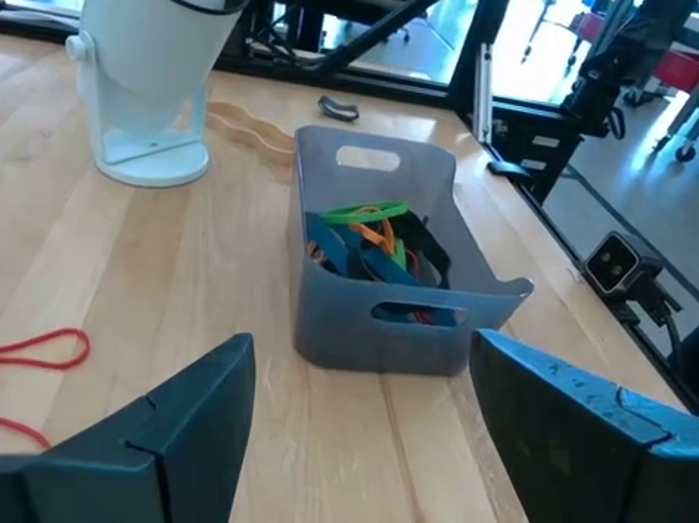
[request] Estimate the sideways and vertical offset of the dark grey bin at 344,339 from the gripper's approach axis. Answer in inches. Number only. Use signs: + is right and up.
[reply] 0.2, -3.5
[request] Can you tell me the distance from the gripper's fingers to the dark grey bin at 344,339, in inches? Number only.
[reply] 7.3
